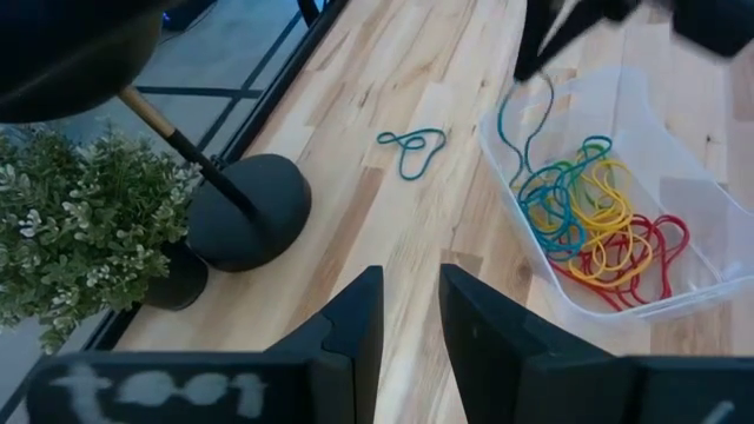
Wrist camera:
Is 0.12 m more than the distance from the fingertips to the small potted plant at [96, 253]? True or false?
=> False.
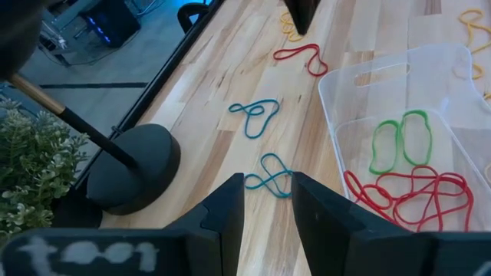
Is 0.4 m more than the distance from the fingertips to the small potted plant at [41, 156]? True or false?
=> True.
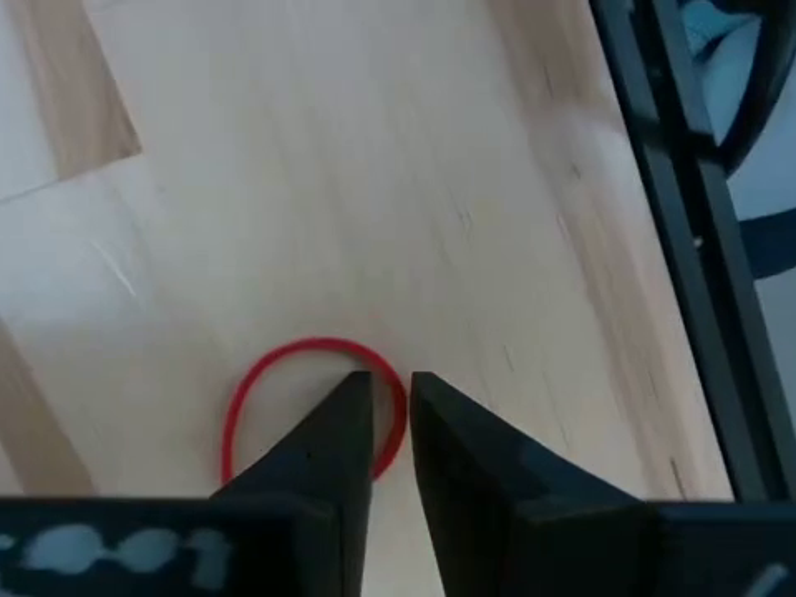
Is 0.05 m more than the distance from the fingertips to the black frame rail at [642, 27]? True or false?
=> False.
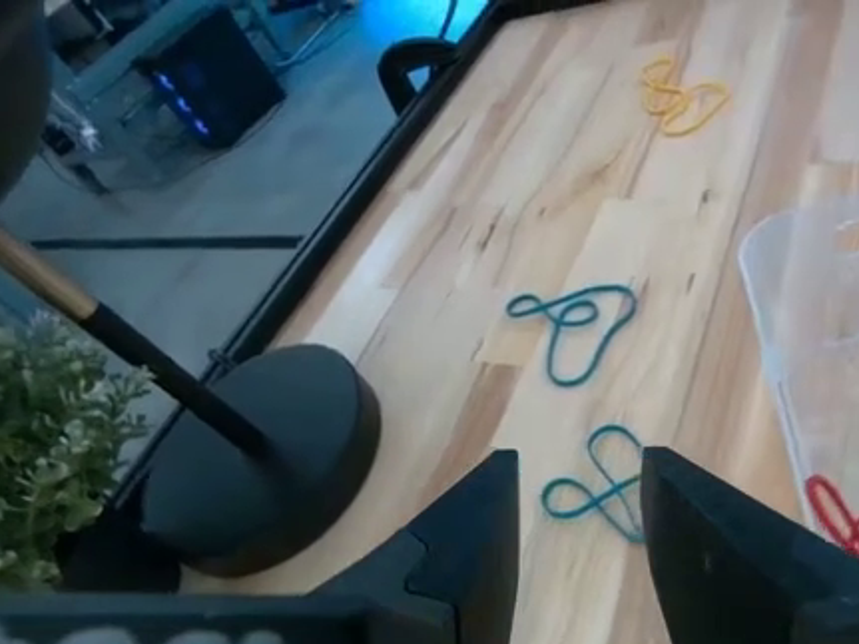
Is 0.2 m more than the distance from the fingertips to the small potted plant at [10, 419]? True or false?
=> False.
